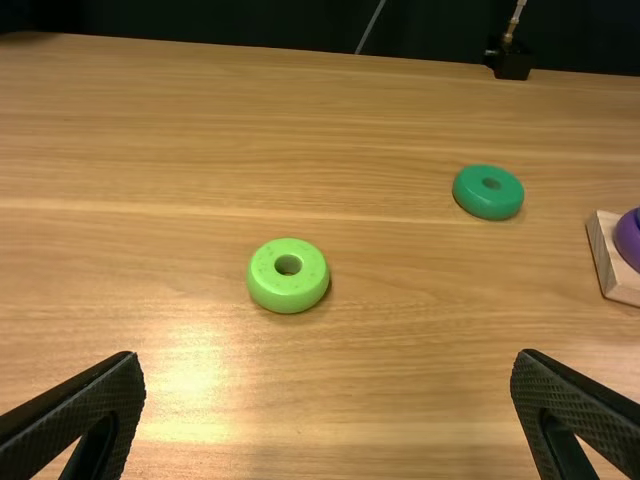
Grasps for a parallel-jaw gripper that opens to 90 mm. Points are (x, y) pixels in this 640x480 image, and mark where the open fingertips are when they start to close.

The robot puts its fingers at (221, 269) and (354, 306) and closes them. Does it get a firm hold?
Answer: Yes

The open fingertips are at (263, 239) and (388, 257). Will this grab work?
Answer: No

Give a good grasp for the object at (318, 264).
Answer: [[231, 281], [343, 282]]

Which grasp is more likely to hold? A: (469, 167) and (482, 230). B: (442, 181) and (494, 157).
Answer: A

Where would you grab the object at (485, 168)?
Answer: [[441, 180], [531, 215]]

